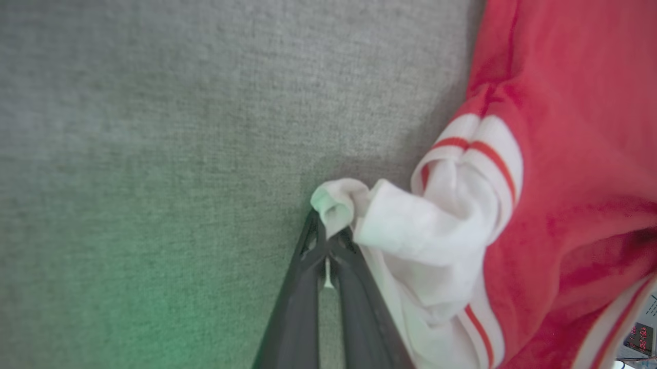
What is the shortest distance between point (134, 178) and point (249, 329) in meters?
0.078

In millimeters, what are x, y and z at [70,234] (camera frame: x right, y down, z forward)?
(-89, 20, 84)

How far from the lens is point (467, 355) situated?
0.367 feet

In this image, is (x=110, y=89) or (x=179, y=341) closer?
(x=110, y=89)

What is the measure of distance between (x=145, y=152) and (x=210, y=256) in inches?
1.79

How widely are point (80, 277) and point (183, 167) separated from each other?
5.4cm

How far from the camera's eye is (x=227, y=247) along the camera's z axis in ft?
0.332

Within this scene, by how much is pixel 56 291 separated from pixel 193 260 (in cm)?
4.7

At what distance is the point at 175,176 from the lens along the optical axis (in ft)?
0.302

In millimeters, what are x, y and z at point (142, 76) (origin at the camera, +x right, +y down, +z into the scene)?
(-61, -34, 82)

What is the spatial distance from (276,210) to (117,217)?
0.057m

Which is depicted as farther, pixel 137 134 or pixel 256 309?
pixel 256 309

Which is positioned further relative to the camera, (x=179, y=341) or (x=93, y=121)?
(x=179, y=341)

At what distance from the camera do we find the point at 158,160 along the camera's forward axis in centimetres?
9.0

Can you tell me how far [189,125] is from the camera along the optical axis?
9.1 cm

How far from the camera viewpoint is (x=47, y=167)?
3.09 inches

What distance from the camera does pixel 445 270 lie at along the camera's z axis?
9.9cm

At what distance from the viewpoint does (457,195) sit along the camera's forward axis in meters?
0.099

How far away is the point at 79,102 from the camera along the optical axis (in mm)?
77

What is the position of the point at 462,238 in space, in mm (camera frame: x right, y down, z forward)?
(50, 22, 92)
